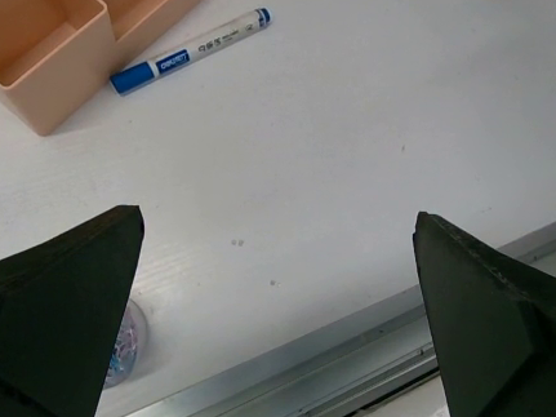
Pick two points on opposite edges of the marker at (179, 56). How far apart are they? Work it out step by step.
Actual size ≈ 14.3 cm
Edge pixels: (113, 87), (269, 14)
Size in the image = √((269 − 113)² + (87 − 14)²) = 172 px
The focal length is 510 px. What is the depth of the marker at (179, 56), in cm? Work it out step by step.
Depth = focal length × actual size / size in the image = 510 × 14.3 / 172 = 42.4 cm
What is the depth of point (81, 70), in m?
0.352
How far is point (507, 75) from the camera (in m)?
0.485
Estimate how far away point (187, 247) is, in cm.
38.0
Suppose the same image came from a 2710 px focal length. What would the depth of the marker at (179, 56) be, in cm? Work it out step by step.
Depth = focal length × actual size / size in the image = 2710 × 14.3 / 172 = 225.3 cm
